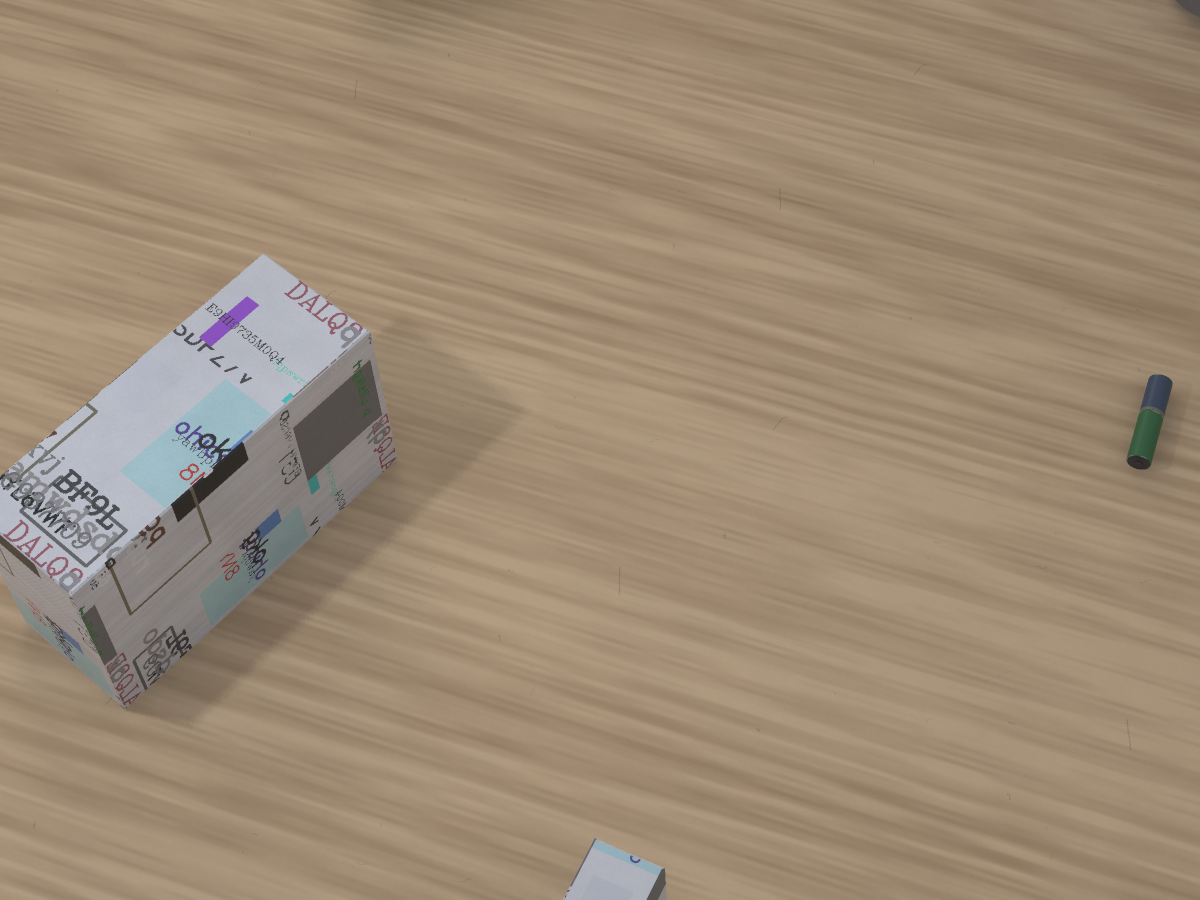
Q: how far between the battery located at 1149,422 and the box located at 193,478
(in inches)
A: Best guess: 15.8 inches.
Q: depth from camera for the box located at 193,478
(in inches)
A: The depth is 35.5 inches.
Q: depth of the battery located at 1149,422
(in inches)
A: The camera is 39.2 inches from the battery located at 1149,422.
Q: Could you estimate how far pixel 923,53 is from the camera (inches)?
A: Pixel 923,53 sits about 44.5 inches away.
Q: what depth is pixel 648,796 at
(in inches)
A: Looks like 36.4 inches.
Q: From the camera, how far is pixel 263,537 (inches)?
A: Approximately 37.9 inches.
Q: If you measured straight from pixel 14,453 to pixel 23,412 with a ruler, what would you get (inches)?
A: Somewhere around 0.8 inches.
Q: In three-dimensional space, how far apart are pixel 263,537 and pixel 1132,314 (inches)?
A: ~15.5 inches
